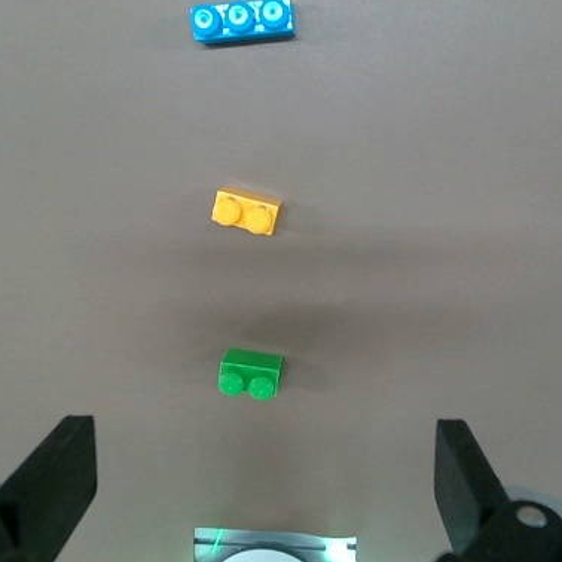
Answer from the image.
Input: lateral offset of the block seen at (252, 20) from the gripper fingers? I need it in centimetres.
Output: Left: 3.9 centimeters.
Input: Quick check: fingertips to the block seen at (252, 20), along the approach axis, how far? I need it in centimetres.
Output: Approximately 38.8 centimeters.
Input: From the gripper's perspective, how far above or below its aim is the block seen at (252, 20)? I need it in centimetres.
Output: Up: 20.8 centimeters.
